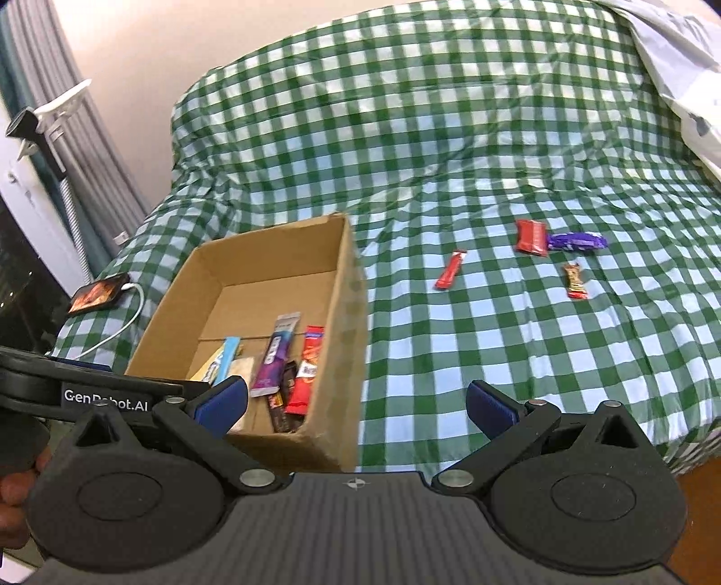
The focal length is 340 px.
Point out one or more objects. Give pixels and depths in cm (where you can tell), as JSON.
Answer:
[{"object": "slim red stick", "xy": [450, 269], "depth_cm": 51.8}, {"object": "purple wrapped bar", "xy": [577, 241], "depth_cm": 45.1}, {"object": "white stand", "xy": [53, 117]}, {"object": "white bag", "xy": [675, 67]}, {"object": "small brown-and-red candy", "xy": [574, 281], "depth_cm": 42.0}, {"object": "phone", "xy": [99, 292], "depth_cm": 46.1}]

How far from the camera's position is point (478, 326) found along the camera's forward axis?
0.431 metres

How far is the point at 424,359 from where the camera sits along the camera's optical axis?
418mm

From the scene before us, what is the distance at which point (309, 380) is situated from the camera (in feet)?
1.275

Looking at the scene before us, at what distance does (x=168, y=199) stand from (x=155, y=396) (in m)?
0.749

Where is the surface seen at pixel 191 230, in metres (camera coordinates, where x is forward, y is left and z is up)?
(0.642, 0.349, 0.149)

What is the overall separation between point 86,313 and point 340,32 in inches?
29.78

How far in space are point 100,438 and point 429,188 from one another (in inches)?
28.21

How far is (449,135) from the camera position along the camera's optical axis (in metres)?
0.649

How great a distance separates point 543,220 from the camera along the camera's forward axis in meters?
0.540

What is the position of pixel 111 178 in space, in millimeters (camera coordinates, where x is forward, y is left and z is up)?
(868, 836, 419)

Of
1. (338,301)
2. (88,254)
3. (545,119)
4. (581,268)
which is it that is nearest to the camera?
(338,301)

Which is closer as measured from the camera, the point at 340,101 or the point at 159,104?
the point at 340,101

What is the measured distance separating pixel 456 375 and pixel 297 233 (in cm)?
31.4

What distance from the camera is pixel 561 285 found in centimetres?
43.5

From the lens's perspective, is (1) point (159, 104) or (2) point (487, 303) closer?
(2) point (487, 303)

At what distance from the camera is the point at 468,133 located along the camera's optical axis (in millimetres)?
638

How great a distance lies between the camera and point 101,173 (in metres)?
0.822
